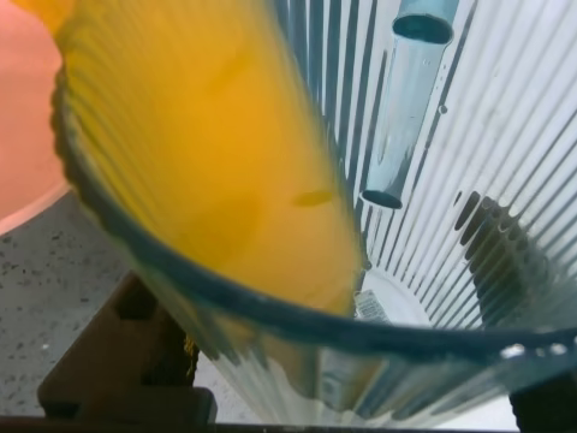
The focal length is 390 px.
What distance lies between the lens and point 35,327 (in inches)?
6.42

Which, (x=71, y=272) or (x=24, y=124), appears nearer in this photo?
(x=24, y=124)

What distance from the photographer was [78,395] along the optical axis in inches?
2.52

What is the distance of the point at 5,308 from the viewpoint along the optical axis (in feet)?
0.500

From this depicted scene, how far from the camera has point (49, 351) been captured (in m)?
0.169

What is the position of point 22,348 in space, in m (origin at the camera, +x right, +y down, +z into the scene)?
(-0.105, 0.052, 0.158)

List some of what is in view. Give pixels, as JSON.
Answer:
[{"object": "cup", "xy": [506, 179]}]

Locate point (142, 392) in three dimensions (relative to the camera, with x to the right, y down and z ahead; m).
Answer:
(-0.024, 0.029, 0.064)

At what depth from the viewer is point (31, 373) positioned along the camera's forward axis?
0.530 feet

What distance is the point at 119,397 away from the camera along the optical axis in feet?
0.208

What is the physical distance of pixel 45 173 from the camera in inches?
3.73

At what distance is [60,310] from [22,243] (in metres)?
0.035

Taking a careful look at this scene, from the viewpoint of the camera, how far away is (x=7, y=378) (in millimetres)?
154

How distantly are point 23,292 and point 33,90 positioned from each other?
0.088m

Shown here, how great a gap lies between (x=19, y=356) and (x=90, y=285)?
40mm
